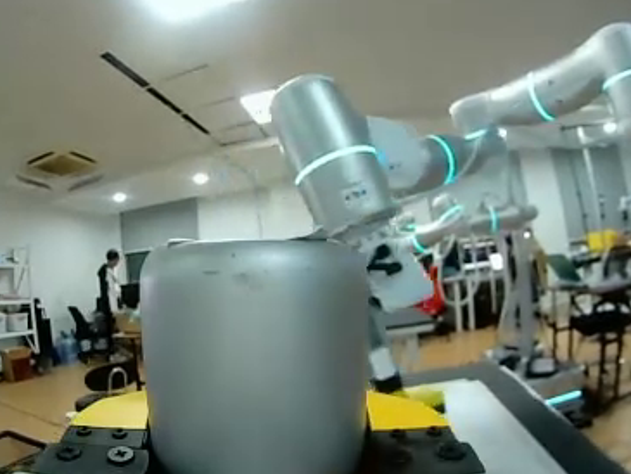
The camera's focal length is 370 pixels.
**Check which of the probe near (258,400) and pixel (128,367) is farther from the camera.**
Pixel (128,367).

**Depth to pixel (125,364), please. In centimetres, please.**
160.4 centimetres.

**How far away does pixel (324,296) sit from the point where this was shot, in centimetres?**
7.2 centimetres.

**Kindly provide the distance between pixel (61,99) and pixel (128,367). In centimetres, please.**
224.1 centimetres.

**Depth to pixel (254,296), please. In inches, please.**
2.6 inches.

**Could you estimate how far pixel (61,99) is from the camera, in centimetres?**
230.8 centimetres.

